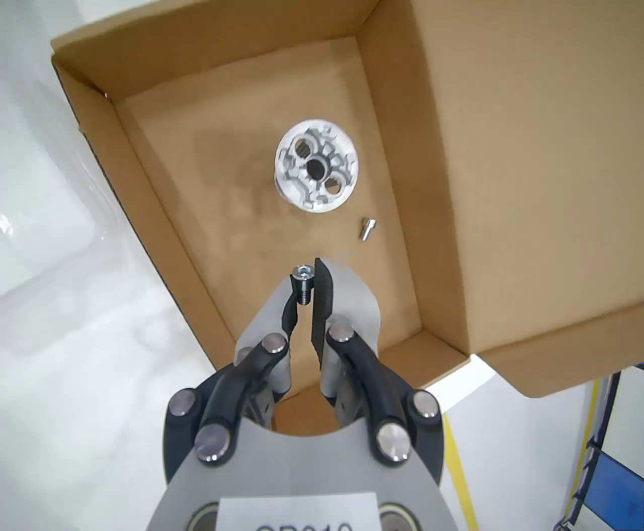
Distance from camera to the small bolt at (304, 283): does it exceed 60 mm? yes
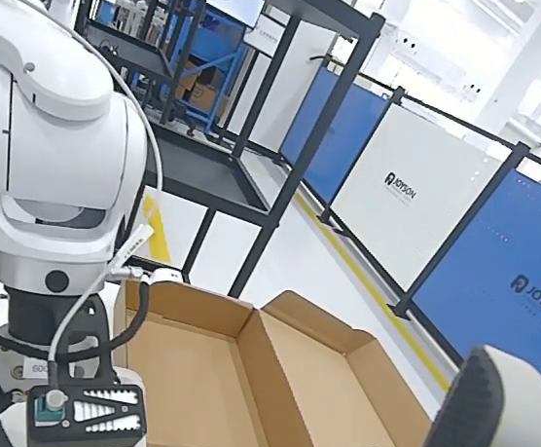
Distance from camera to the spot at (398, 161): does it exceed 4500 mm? no
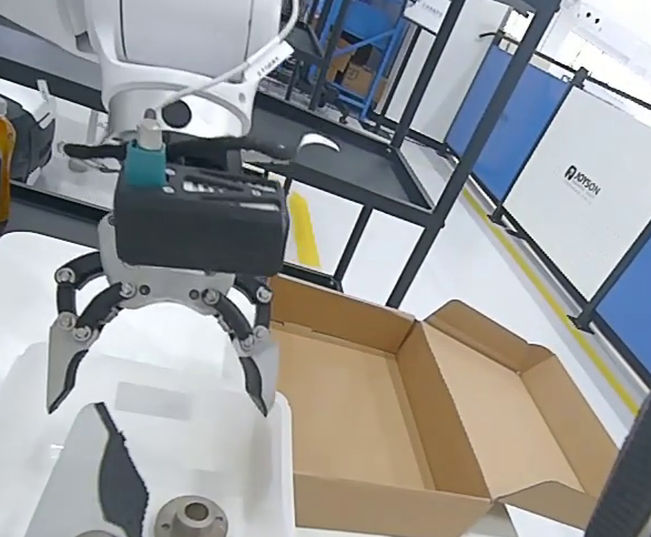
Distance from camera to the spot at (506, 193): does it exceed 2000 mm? yes
